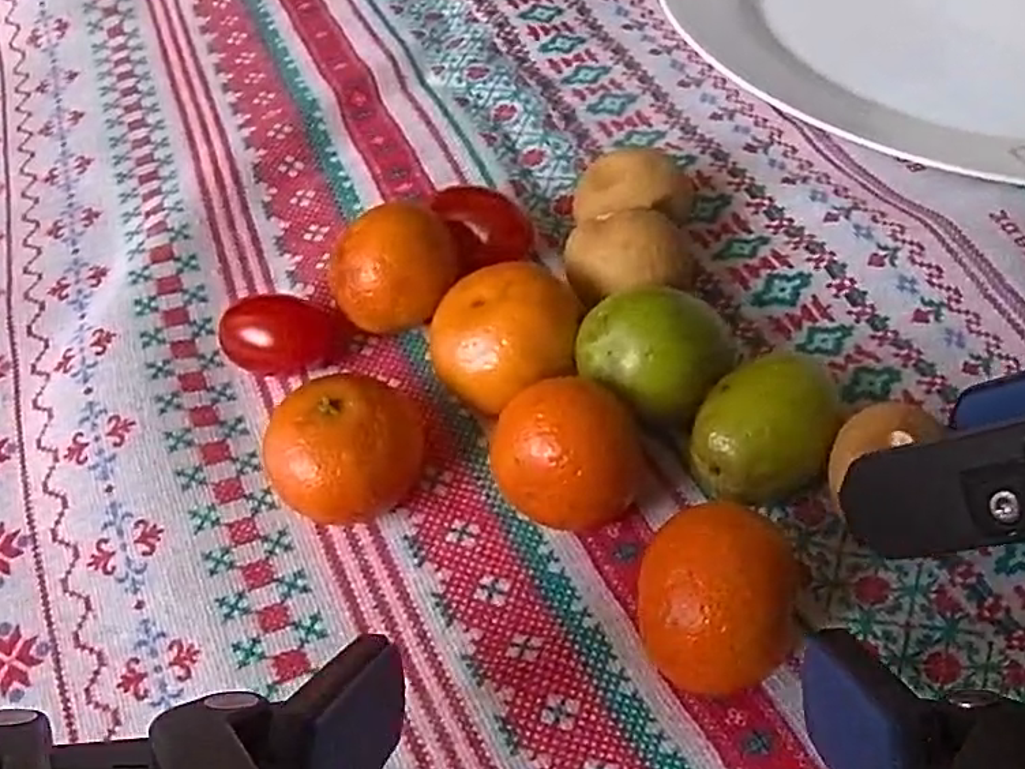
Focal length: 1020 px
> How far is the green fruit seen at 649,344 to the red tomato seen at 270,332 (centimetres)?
8.7
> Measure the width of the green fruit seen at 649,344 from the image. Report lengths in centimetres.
2.9
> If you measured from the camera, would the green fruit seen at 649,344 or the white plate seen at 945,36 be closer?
green fruit
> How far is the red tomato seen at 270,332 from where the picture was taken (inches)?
8.7
